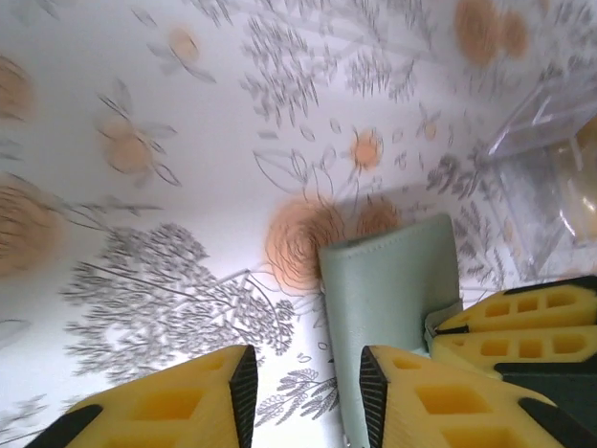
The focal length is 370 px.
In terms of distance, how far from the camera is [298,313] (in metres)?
0.160

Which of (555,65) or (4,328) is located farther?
(555,65)

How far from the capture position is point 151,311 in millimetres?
128

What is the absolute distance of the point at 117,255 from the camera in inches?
4.78

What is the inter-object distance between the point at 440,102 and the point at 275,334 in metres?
0.152

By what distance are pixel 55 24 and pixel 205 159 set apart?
0.190ft

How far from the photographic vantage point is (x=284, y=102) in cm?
15.2

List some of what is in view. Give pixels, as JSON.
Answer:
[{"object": "clear tray", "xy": [543, 153]}]

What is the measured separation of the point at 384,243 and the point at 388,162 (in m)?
0.052

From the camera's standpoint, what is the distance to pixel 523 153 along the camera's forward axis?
213mm

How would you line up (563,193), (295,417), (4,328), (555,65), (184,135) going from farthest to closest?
(555,65)
(563,193)
(295,417)
(184,135)
(4,328)

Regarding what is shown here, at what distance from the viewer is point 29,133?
0.108 meters

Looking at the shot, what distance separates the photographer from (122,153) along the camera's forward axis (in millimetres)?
121

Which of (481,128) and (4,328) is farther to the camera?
(481,128)

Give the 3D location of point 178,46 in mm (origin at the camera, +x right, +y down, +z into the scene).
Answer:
(-42, -62, 129)

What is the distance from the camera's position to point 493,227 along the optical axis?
237 millimetres

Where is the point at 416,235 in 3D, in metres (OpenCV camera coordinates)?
(0.052, 0.005, 0.164)

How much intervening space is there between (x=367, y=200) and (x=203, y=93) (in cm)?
8.8
